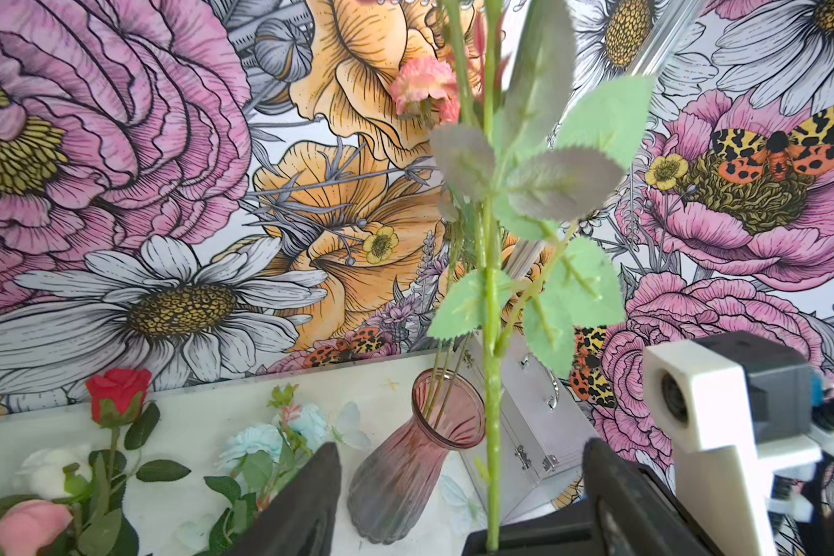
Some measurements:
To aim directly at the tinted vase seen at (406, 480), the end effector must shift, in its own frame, down.
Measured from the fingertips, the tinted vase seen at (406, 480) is 38.2 cm away.
